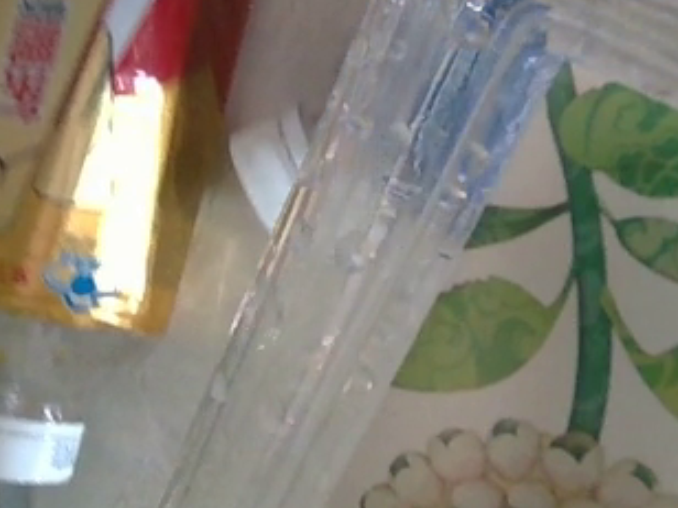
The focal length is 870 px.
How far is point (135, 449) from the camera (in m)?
0.27
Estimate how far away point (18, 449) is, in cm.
22.5
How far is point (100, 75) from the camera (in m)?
0.22
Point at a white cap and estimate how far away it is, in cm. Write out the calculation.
Position in the image: (5, 449)
Opposite edges: (15, 482), (24, 419)
Apparent size = sqrt((24 - 15)^2 + (482 - 419)^2) = 64 px
True size ≈ 1.7 cm
Depth = focal length * true size / apparent size = 870 * 1.7 / 64 = 23.1 cm
